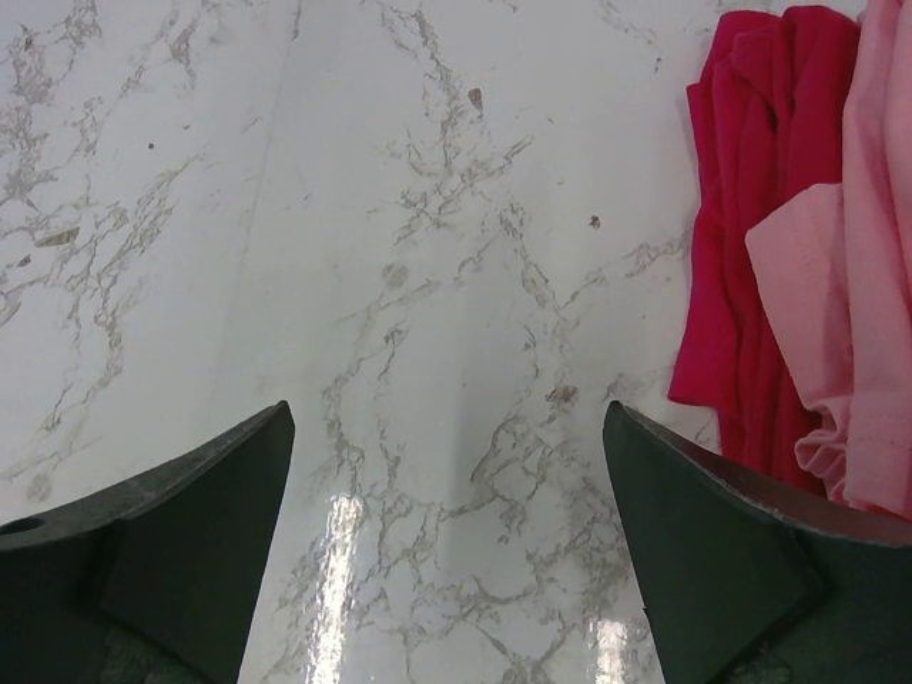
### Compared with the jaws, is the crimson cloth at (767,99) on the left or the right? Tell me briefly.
Confirmed: right.

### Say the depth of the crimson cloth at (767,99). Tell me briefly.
Approximately 21.5 cm.

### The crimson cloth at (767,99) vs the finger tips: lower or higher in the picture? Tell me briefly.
The crimson cloth at (767,99) is higher in the picture.

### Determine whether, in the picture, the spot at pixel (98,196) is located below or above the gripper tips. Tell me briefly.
The spot at pixel (98,196) appears above the gripper tips in the picture.

